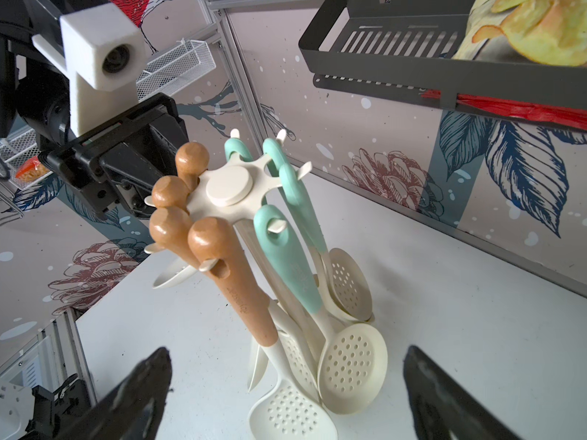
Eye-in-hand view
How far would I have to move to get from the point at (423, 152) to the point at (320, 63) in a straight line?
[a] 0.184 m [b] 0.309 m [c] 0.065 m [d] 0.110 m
b
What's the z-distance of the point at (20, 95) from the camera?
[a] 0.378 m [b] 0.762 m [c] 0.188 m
c
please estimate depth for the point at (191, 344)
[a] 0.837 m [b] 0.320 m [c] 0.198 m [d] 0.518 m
d
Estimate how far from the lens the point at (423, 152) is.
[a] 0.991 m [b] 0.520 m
b
